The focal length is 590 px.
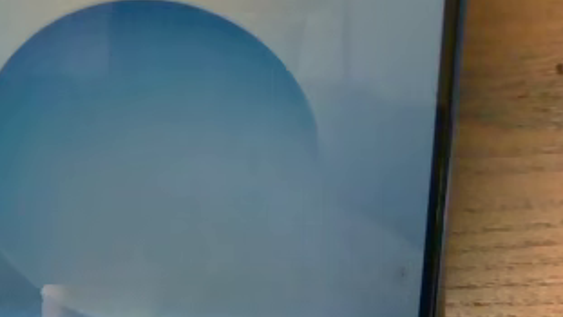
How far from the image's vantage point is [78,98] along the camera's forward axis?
75 mm

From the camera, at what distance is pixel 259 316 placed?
0.091m

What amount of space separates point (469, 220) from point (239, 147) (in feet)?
0.119

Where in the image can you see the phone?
(154, 149)

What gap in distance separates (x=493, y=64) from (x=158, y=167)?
4.7 cm

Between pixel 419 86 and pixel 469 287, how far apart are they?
1.35 inches

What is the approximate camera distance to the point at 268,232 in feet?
0.283

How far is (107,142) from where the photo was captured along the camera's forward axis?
0.256 feet

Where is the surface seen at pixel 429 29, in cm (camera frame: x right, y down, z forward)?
(1.9, -1.7, 8.0)

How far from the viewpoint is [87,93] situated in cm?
7.5

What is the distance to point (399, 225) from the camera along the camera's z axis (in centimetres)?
8.9

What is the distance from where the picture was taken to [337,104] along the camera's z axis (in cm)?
8.1

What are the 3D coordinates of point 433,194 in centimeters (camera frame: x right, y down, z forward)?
(2.1, 0.5, 8.9)

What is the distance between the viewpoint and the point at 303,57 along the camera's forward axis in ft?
0.256
